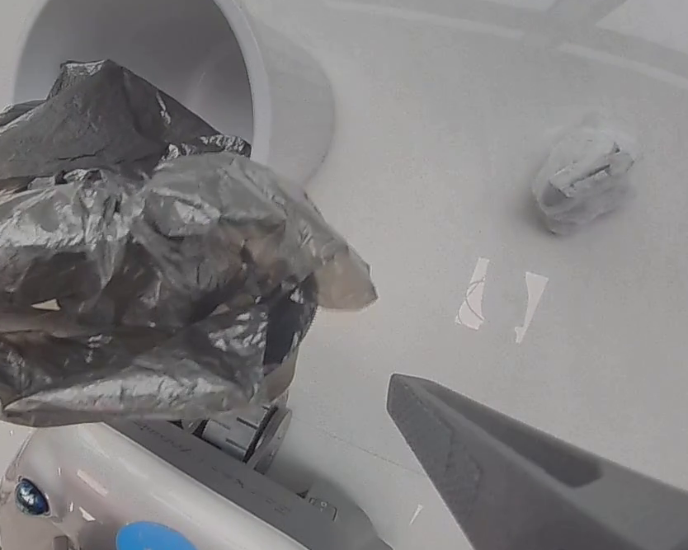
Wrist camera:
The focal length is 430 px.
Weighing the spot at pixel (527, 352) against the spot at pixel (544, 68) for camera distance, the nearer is the spot at pixel (544, 68).
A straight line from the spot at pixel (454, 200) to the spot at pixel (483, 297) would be 9.8 cm long.
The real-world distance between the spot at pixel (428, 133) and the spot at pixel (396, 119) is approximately 3.3 cm.
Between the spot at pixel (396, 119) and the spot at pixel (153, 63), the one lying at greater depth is the spot at pixel (396, 119).
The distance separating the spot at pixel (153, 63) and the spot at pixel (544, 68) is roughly 35.5 cm.
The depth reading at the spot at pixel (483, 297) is 44.1 cm.
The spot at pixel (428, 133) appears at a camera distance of 40.3 cm.
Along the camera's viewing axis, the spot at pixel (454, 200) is 41.8 cm out.
